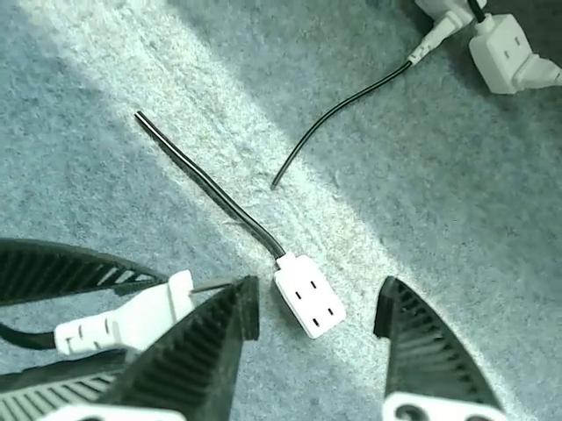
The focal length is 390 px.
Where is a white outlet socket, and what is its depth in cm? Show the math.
Pixel: (308, 300)
Edges: (283, 255), (330, 328)
Span in pixels = √((330 - 283)² + (328 - 255)²) = 87 px
Physical span ≈ 5.6 cm
Depth = focal length · physical span / span in pixels = 390 · 5.6 / 87 = 25.1 cm
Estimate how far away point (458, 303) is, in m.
0.293
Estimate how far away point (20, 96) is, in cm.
23.4
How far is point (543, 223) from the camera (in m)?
0.297
